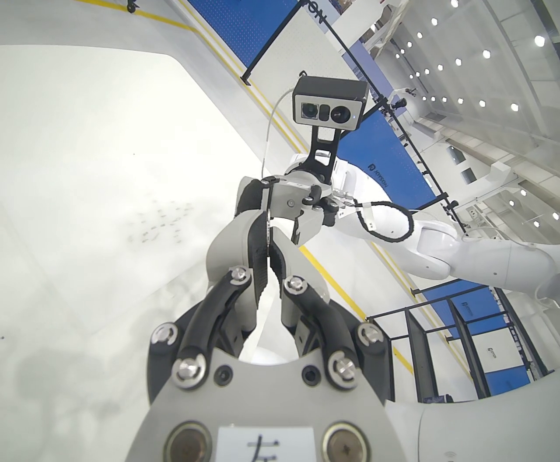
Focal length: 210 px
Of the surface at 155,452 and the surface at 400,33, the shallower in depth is the surface at 155,452.
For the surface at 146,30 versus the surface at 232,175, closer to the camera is the surface at 232,175.
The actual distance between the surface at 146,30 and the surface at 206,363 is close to 261 cm.
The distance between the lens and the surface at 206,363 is 6 cm.
